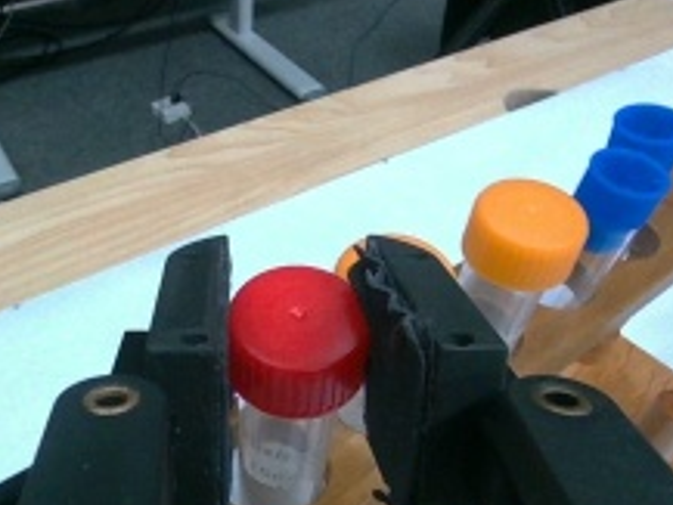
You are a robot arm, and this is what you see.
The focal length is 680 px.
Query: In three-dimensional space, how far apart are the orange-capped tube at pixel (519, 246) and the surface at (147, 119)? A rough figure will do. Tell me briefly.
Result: approx 1489 mm
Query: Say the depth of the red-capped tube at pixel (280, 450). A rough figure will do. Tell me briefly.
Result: Maybe 96 mm.
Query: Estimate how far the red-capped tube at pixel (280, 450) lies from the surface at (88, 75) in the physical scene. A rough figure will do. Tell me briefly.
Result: Estimated: 1733 mm.
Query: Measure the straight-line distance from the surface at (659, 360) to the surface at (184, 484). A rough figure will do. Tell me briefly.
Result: Close to 225 mm.
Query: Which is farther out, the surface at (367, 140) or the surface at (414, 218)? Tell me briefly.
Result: The surface at (367, 140) is the more distant one.
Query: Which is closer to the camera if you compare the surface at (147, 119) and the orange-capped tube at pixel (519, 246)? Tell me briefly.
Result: The orange-capped tube at pixel (519, 246) is closer to the camera.
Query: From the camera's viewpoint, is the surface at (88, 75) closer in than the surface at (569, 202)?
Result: No
